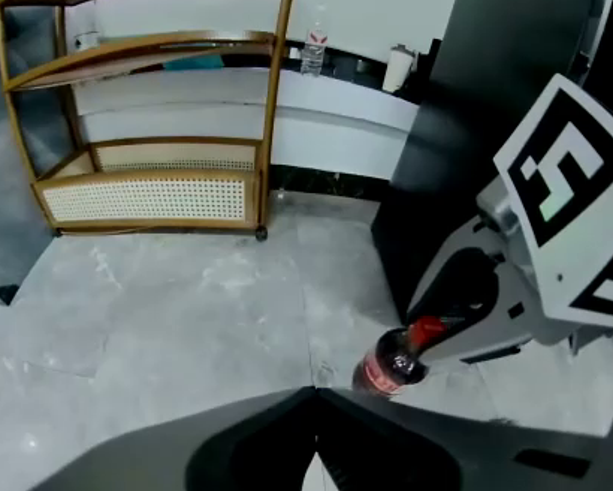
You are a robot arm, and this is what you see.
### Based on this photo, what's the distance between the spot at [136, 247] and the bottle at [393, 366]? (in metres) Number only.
0.665

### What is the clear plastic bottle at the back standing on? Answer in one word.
Counter

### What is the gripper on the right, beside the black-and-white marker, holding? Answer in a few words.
A dark bottle with a red cap

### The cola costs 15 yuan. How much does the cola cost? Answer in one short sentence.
The cola costs 15 yuan.

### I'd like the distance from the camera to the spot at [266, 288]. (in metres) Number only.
0.509

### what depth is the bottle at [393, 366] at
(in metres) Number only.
0.181

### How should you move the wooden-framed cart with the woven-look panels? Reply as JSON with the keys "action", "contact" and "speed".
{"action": "roll", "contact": "frame", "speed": "slow"}

